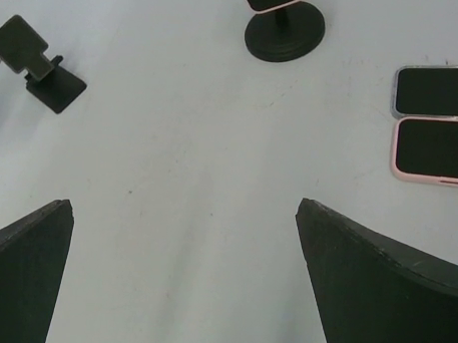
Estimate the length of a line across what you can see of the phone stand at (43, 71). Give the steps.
Real span ≈ 15.0 cm
Edge pixels: (2, 26), (71, 102)
Span in pixels = sqrt((71 - 2)^2 + (102 - 26)^2) = 103 px
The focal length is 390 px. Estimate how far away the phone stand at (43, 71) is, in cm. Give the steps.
Distance from the camera = focal length * real span / span in pixels = 390 * 15.0 / 103 = 56.8 cm
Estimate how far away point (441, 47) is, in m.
0.462
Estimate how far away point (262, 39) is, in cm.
54.8
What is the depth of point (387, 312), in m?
0.083
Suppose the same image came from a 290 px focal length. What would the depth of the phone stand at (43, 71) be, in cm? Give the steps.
Distance from the camera = focal length * real span / span in pixels = 290 * 15.0 / 103 = 42.2 cm
